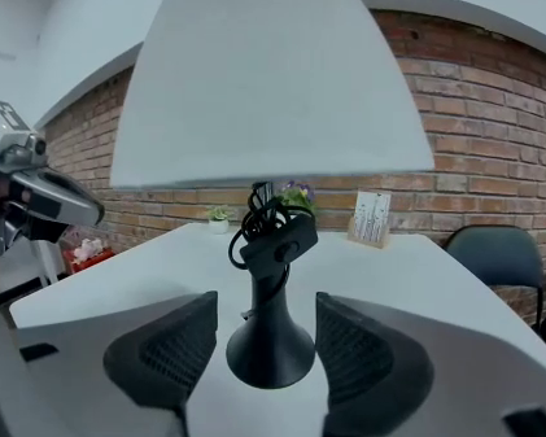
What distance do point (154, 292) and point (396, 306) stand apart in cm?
38.8

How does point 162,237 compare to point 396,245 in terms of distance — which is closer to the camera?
point 396,245

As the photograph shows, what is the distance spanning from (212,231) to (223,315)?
359mm

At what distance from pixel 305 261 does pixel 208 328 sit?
340 mm

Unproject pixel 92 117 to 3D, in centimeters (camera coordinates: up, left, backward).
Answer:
(54.1, 101.6, -76.5)

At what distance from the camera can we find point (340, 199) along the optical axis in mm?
564

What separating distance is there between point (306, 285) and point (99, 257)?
110.8cm

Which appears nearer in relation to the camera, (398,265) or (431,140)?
(398,265)

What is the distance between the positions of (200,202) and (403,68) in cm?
80.7

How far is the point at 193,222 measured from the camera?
0.72 meters

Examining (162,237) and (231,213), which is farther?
(231,213)

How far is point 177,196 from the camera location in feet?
2.34

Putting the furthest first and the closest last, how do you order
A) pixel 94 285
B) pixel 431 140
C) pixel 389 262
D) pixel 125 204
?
pixel 125 204
pixel 431 140
pixel 389 262
pixel 94 285

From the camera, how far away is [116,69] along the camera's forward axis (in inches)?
22.32

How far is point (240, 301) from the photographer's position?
0.29m

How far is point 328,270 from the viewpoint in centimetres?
37.8

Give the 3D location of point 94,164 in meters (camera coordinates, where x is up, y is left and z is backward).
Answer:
(0.280, 1.003, -0.832)

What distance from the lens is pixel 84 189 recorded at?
17.5 cm

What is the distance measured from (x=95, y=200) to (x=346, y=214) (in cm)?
57.9

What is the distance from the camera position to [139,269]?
1.215 ft

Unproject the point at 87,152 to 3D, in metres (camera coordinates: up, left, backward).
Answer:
(0.357, 1.082, -0.833)

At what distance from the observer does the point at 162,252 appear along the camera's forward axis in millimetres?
459

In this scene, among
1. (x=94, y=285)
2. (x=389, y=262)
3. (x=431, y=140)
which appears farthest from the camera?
(x=431, y=140)
